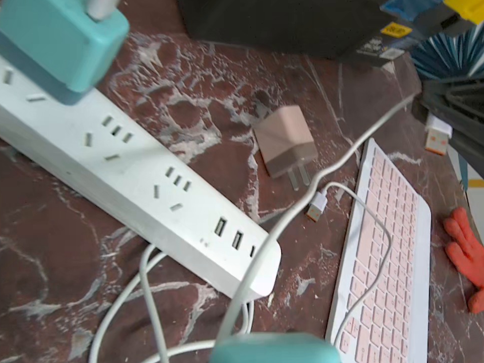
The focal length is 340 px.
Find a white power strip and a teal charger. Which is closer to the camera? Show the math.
White power strip: pixel (84, 140), depth ≈ 16.7 cm
Teal charger: pixel (64, 47), depth ≈ 14.1 cm
Compare the depths: 14.1 < 16.7
Closer to the camera: teal charger
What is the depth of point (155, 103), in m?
0.23
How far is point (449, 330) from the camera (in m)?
0.42
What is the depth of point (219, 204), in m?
0.21
